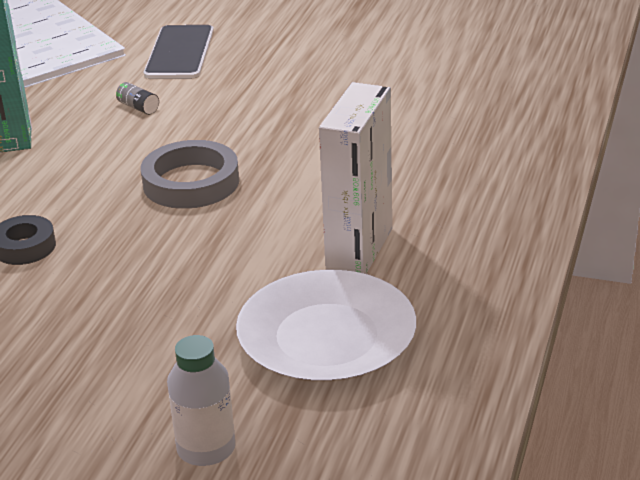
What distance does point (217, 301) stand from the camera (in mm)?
1224

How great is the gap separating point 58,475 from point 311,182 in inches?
18.97

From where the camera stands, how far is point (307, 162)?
56.40 inches

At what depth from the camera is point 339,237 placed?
1.23 meters

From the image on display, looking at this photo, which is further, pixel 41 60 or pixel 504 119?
pixel 41 60

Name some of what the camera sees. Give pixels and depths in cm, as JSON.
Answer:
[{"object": "plate", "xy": [326, 324], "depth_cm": 118.1}, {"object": "bottle", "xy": [200, 403], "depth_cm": 100.3}]

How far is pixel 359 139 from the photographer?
3.798ft

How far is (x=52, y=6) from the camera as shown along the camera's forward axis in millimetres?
1794

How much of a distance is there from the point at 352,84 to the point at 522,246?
0.767ft

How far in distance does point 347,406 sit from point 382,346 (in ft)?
0.25

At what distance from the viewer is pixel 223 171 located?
1.38 m

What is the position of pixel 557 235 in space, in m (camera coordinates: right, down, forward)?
(0.237, -0.004, 1.293)

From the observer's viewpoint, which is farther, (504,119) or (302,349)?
(504,119)

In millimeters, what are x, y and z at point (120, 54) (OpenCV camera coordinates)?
(-258, -240, 1676)

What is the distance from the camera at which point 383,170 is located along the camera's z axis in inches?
49.12

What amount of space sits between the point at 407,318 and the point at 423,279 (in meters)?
0.09

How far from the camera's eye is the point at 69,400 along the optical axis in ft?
3.65

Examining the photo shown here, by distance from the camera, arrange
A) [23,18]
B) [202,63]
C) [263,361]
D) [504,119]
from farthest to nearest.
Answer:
[23,18] → [202,63] → [504,119] → [263,361]
